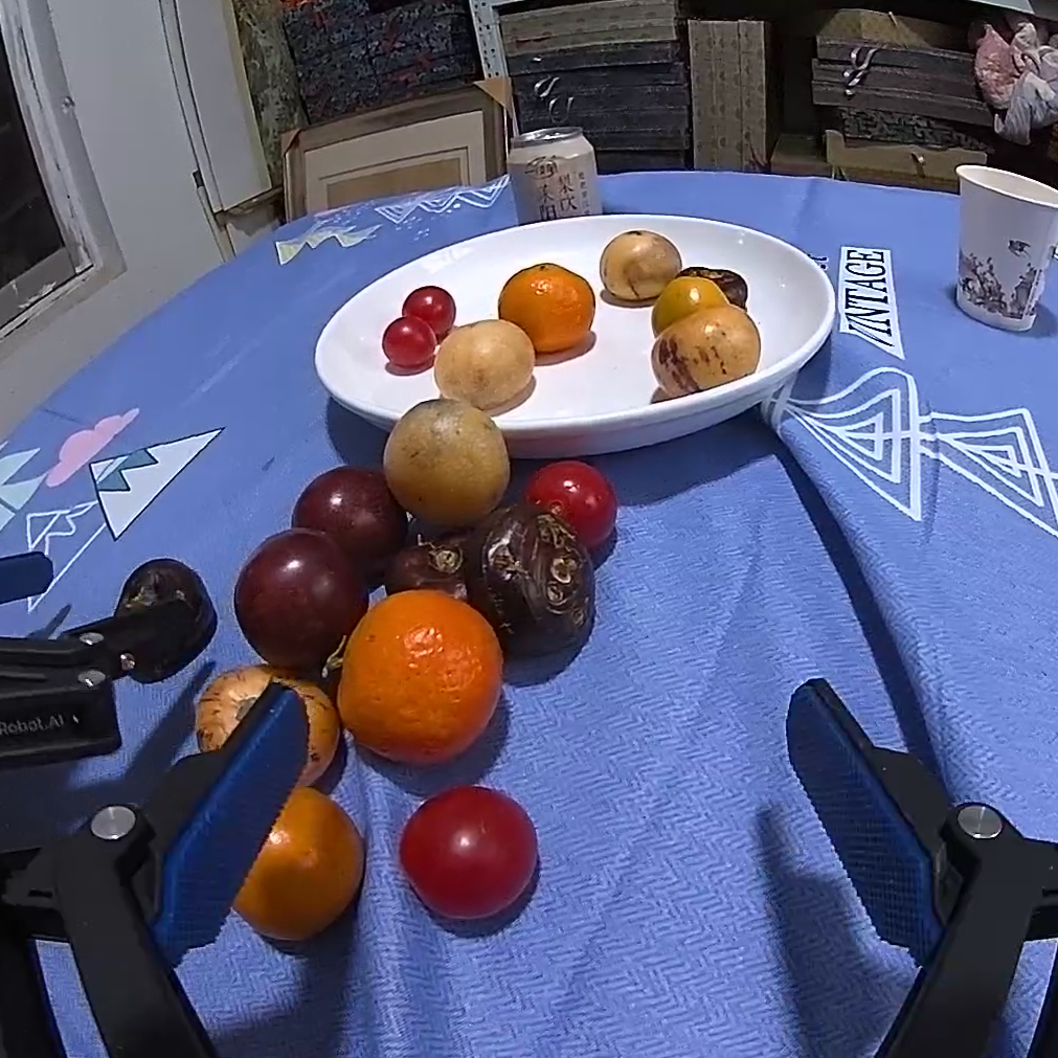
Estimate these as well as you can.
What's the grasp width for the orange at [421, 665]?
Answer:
3.9 centimetres
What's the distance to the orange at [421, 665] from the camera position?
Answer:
14.5 centimetres
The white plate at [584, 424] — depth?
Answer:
20.8 centimetres
